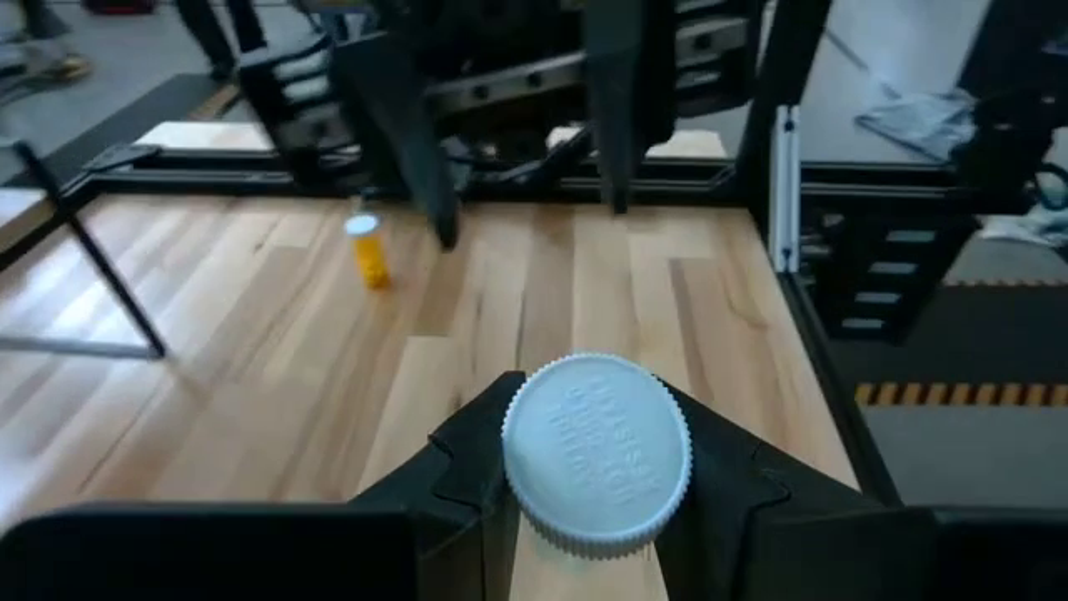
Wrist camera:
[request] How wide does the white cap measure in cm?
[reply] 2.6 cm
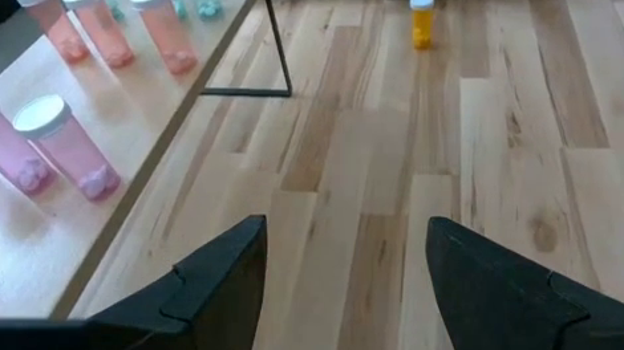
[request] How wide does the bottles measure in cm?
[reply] 2.3 cm
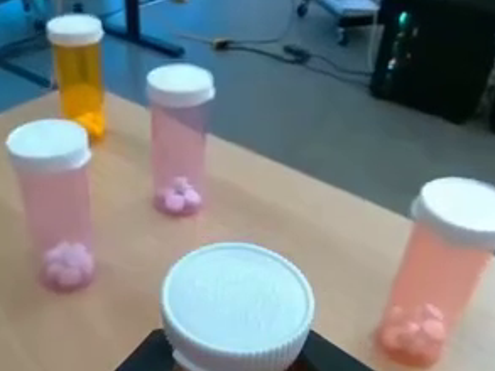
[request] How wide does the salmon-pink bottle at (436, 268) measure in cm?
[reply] 2.4 cm
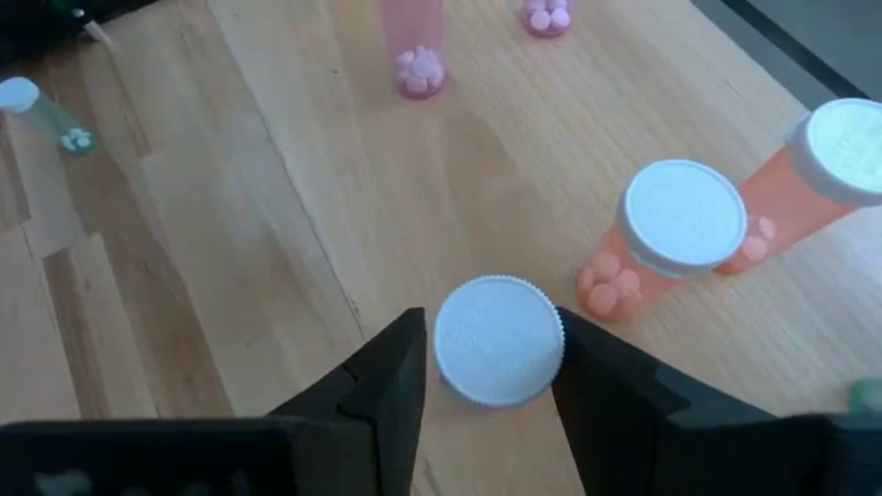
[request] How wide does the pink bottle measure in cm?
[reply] 2.6 cm
